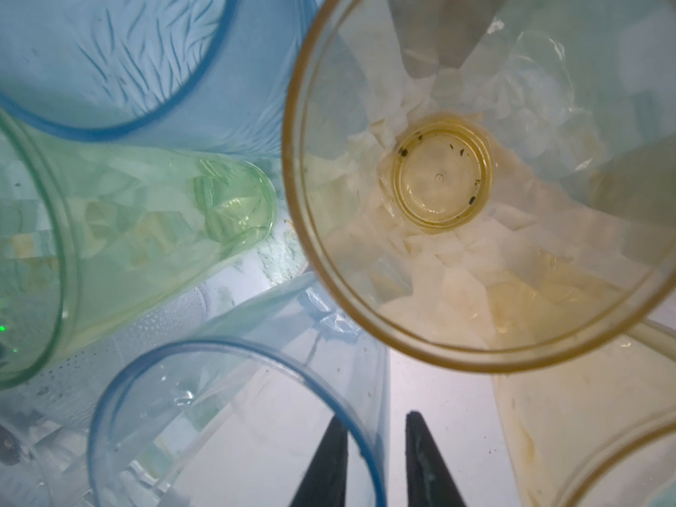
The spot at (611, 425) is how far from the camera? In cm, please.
6.4 centimeters.
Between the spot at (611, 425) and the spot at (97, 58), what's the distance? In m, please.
0.183 meters.
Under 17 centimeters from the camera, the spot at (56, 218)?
Yes.
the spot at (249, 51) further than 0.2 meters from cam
No.
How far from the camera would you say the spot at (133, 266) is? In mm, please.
109 millimeters.
